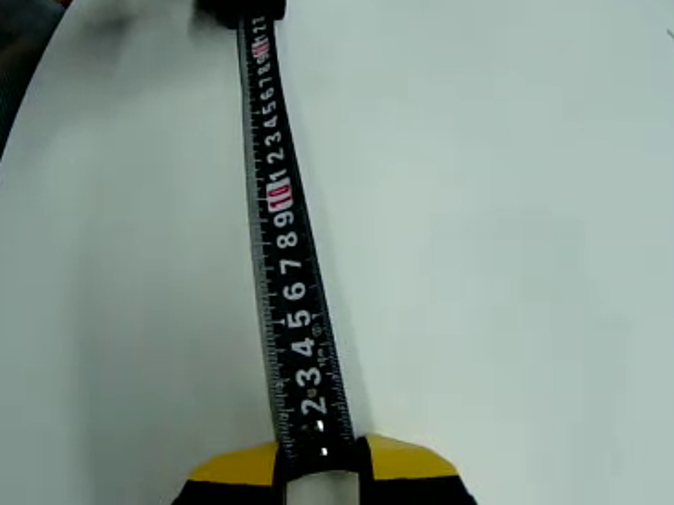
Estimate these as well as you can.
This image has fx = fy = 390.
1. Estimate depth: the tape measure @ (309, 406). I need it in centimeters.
Approx. 12.0 cm
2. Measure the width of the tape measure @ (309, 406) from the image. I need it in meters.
Approx. 0.025 m
